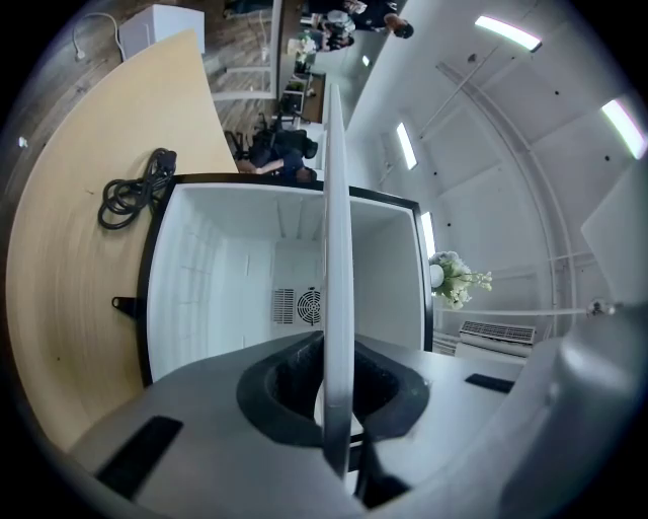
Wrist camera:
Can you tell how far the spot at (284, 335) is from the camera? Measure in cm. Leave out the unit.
35

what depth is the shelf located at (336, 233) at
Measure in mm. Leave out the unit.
92

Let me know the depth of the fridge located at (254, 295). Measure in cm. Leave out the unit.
36

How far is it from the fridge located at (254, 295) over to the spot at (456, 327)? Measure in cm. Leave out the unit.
281

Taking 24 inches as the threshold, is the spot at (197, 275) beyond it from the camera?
no

